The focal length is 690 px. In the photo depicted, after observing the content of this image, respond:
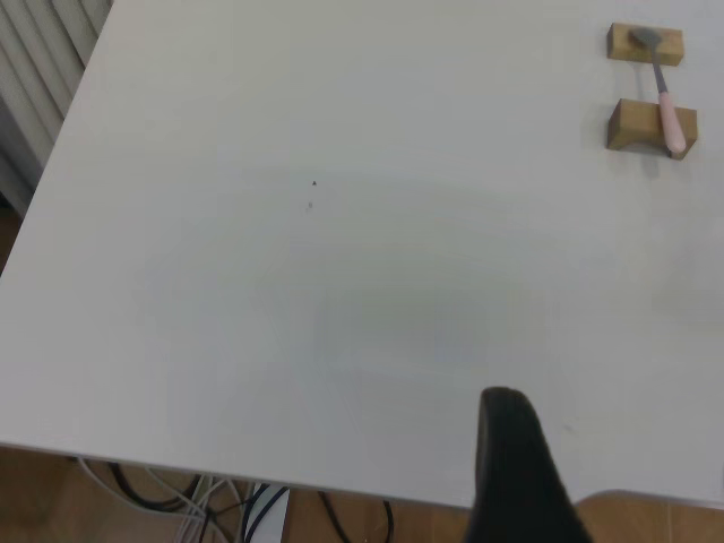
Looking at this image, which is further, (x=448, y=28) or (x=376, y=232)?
(x=448, y=28)

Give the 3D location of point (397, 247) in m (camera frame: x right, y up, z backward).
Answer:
(0.022, 0.026, -0.539)

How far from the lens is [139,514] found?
1.47 m

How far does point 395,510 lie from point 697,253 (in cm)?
102.3

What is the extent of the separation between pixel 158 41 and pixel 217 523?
3.539 ft

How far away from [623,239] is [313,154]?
258mm

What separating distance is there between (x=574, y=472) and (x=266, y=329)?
9.20 inches

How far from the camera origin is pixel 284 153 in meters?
0.58

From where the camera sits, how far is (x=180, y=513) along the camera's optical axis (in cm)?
145.9

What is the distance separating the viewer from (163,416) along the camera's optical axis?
0.48 metres

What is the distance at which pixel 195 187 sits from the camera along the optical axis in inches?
22.18

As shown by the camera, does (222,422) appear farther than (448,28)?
No

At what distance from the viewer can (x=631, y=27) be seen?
0.63 m

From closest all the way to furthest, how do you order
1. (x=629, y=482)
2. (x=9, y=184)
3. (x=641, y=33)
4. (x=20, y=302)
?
(x=629, y=482), (x=20, y=302), (x=641, y=33), (x=9, y=184)

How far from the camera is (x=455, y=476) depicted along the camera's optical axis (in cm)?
45.9

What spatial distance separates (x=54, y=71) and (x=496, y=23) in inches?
19.56

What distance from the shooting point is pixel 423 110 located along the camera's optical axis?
601mm

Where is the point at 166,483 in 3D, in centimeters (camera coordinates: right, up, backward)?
(-43.2, -43.6, -149.0)

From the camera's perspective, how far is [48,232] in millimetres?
544

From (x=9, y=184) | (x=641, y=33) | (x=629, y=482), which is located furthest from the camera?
(x=9, y=184)

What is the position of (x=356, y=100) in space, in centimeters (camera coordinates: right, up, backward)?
(-1.1, 15.7, -60.6)

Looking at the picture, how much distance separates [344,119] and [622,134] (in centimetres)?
22.9
